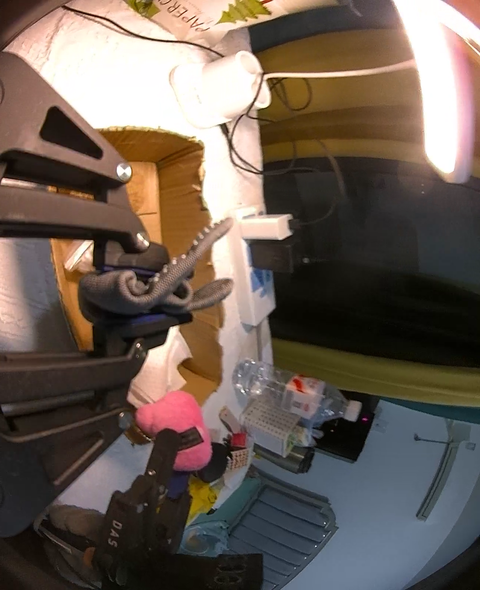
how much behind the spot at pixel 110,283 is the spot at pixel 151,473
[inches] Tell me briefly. Just about 1.6 inches.
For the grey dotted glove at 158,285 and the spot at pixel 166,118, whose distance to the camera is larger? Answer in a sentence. The more distant is the spot at pixel 166,118.
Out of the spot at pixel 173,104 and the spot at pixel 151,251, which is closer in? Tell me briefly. The spot at pixel 151,251, I think.
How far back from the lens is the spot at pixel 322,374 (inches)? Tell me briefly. Around 37.2 inches.
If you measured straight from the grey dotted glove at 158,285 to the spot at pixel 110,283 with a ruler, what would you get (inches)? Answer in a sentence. They're about 0.7 inches apart.
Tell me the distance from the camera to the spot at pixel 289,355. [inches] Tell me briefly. 39.4 inches or so.
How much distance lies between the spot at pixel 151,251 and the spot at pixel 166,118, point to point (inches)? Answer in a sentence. I'd say 8.4 inches.
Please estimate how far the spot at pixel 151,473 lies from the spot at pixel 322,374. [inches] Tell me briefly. ~38.4 inches
